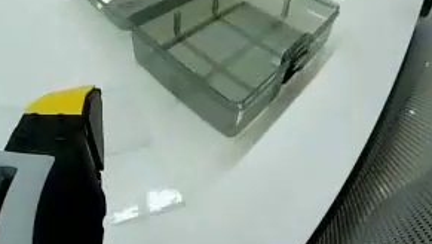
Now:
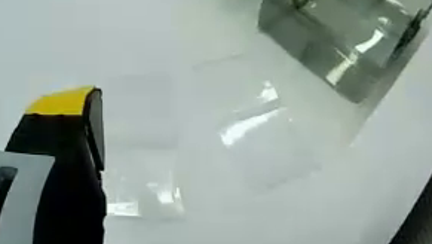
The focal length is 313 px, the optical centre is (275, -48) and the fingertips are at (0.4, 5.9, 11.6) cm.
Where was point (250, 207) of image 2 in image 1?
[115, 240]
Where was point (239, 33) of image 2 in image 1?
[117, 68]
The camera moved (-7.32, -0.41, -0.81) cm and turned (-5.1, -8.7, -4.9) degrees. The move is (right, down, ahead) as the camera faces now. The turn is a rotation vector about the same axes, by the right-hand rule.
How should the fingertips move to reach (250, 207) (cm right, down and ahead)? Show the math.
In image 1: (115, 240)
Lens distortion: too large to triangulate
Depth ≈ 13.9 cm
Right of the camera ≈ -1.5 cm
Down from the camera ≈ 15.1 cm
From the fingertips = (right, down, depth) - fingertips = (-1.5, 15.1, 13.9) - (0.4, 5.9, 11.6) = (-1.9, 9.2, 2.3) cm
Between the fingers? no
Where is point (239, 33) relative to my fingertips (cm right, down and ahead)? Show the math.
In image 1: (117, 68)
Lens distortion: too large to triangulate
Depth ≈ 26.4 cm
Right of the camera ≈ -3.1 cm
Down from the camera ≈ 7.0 cm
From the fingertips = (right, down, depth) - fingertips = (-3.1, 7.0, 26.4) - (0.4, 5.9, 11.6) = (-3.5, 1.1, 14.8) cm
Between the fingers? no
